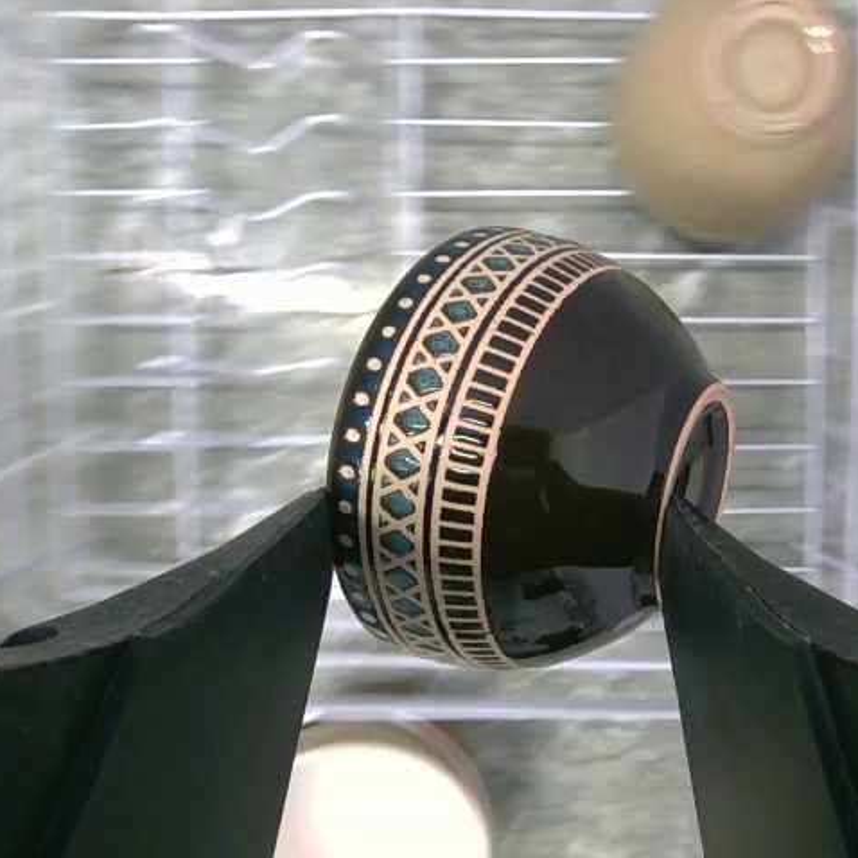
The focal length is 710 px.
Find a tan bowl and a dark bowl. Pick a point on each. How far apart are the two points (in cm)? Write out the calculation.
Tan bowl: pixel (735, 94), depth ≈ 27.1 cm
Dark bowl: pixel (532, 401), depth ≈ 13.4 cm
Difference across the image ≈ 14.7 cm
Depth difference = 27.1 - 13.4 = 13.7 cm
Straight-line distance = √(difference across the image² + depth difference²) = √(14.7² + 13.7²) = 20.1 cm
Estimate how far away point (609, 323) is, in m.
0.146
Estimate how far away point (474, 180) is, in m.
0.350
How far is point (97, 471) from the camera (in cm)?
36.1
